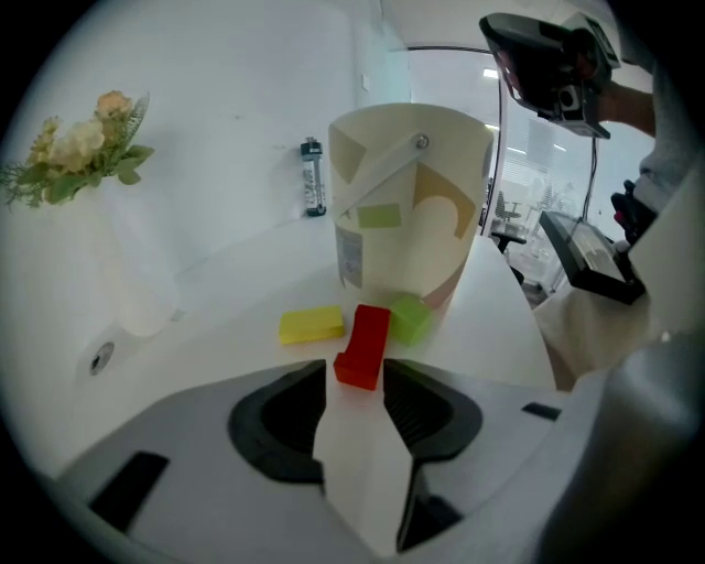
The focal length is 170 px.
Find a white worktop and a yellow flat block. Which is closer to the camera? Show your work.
White worktop: pixel (221, 320), depth ≈ 17.1 cm
Yellow flat block: pixel (310, 326), depth ≈ 14.7 cm
Comparison: 14.7 < 17.1
Closer to the camera: yellow flat block
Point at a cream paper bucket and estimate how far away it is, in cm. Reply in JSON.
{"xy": [408, 209], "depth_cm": 11.7}
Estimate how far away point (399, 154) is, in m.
0.096
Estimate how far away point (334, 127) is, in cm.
11.4
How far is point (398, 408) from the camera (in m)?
0.078
